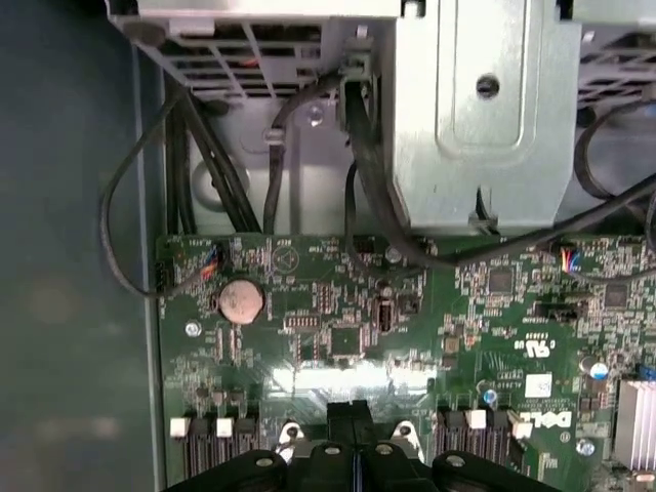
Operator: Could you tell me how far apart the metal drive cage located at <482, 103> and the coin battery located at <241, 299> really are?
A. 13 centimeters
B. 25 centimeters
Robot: A.
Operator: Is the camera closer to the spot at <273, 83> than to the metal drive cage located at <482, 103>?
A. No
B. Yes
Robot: A.
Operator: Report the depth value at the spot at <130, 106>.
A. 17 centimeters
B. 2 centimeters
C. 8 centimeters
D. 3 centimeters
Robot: A.
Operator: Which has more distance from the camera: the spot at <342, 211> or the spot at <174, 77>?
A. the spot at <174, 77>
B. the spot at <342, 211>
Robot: B.
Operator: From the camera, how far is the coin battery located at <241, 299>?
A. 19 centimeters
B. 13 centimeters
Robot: A.
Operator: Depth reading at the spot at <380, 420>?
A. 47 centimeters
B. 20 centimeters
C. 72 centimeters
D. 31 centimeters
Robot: B.
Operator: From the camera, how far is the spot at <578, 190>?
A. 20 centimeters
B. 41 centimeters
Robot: A.
